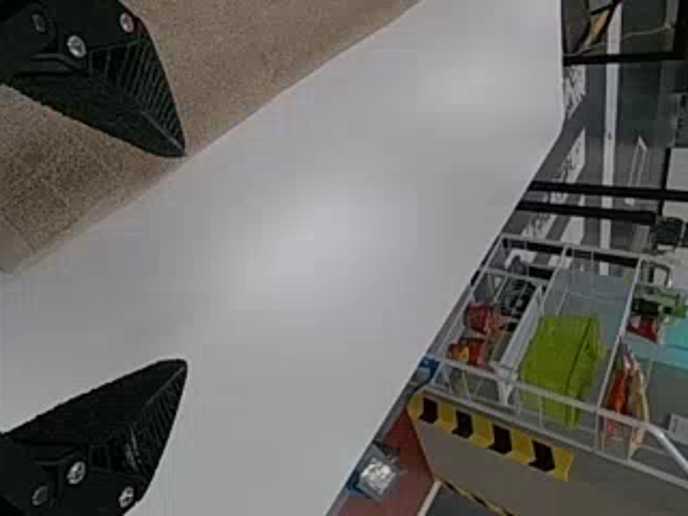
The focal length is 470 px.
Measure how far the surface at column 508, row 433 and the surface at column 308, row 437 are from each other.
About 187.7 cm

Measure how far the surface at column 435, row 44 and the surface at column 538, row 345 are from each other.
About 134.7 cm

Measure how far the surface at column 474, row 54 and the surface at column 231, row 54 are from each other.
About 42.6 cm

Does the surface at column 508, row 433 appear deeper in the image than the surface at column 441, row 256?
Yes

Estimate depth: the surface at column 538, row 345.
About 162.4 cm

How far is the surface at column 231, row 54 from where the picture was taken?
About 31.2 cm

